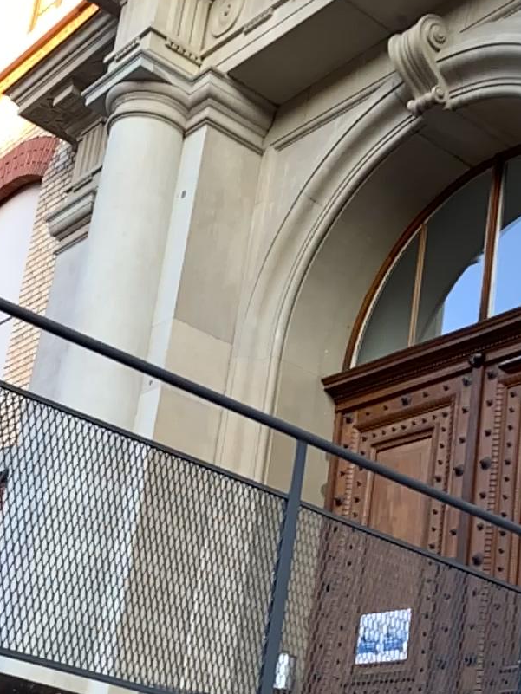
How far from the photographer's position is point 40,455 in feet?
11.5

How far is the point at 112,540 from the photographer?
141 inches

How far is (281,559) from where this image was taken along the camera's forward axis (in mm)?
3961

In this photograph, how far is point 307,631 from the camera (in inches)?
155
